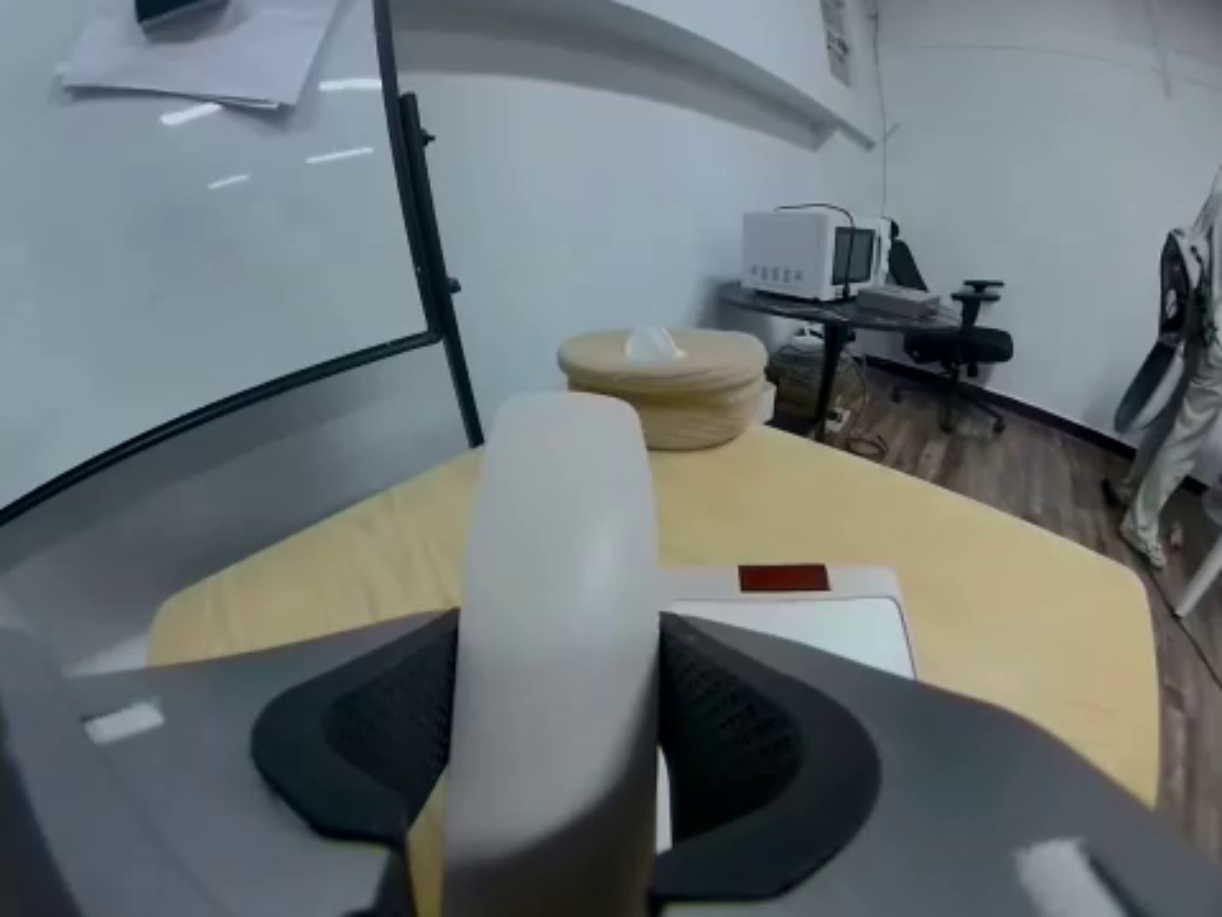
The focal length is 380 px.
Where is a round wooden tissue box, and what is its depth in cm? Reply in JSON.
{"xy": [698, 401], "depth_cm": 32.9}
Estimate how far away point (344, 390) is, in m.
0.713
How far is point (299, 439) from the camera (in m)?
0.686
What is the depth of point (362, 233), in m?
0.407
